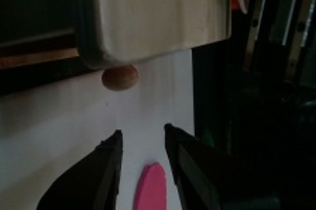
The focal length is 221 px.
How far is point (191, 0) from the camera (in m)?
0.10
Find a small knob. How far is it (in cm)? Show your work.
Position in the image: (119, 76)
Edges: (104, 82), (136, 74)
Size in pixels = sqrt((136 - 104)**2 + (82 - 74)**2) = 33 px
True size ~ 2.2 cm
Depth = focal length * true size / size in pixels = 221 * 2.2 / 33 = 14.7 cm
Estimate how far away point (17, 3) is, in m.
0.08
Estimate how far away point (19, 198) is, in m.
0.15
